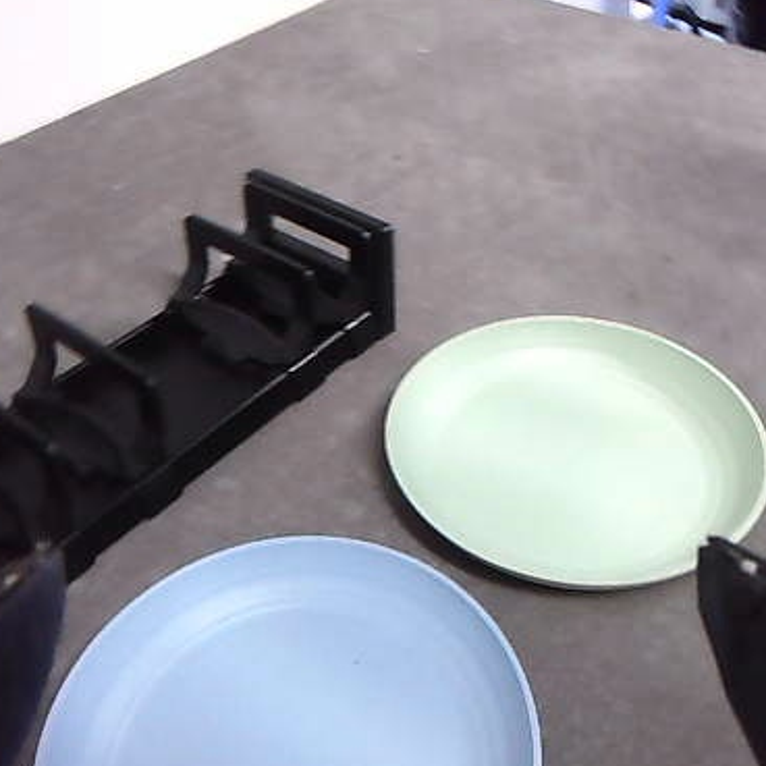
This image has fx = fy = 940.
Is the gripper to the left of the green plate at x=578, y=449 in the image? yep
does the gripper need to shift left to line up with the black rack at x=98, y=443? yep
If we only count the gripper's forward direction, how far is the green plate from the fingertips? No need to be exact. 36 centimeters
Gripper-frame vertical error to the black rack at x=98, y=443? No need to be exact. down by 14 centimeters
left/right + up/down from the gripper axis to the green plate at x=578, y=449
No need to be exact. right by 11 centimeters, then down by 14 centimeters
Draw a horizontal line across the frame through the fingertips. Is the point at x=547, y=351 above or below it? above
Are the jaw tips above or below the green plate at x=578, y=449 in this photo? below
